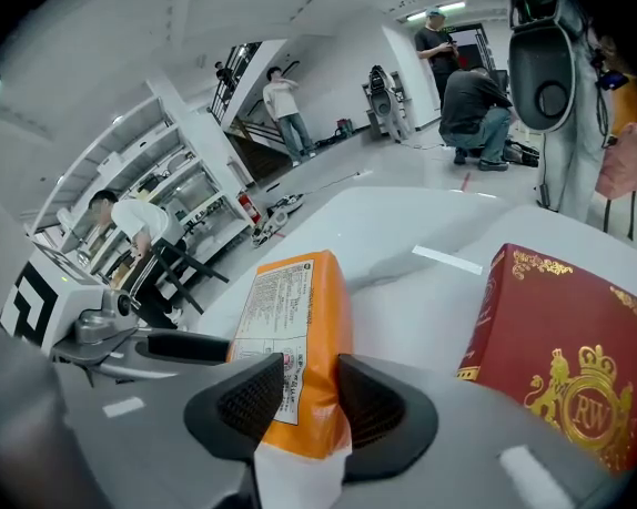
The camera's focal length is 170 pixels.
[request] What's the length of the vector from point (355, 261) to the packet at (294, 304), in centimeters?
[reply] approx 13.4cm
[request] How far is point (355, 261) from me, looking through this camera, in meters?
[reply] It's 0.229m away.
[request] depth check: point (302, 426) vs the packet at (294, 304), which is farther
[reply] That would be the packet at (294, 304).
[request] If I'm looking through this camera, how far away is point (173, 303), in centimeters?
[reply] That's 156.4cm.
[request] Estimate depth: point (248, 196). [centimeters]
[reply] Maybe 195.1cm.
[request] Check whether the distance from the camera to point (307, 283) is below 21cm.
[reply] yes
